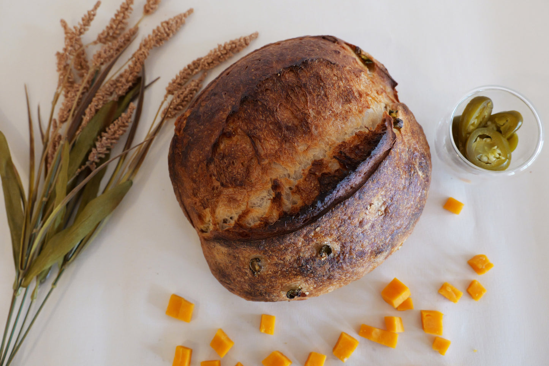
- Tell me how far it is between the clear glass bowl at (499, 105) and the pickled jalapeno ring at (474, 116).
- 43 mm.
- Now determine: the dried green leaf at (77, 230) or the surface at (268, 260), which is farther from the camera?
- The dried green leaf at (77, 230).
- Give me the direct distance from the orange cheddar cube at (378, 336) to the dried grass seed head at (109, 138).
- 274 mm.
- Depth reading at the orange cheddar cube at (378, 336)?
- 359 mm.
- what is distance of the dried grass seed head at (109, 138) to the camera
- 354 mm.
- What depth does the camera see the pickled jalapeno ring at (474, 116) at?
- 336 mm.
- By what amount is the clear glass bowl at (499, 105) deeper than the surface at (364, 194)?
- 76 mm.
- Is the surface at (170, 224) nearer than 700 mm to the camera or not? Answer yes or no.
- Yes.
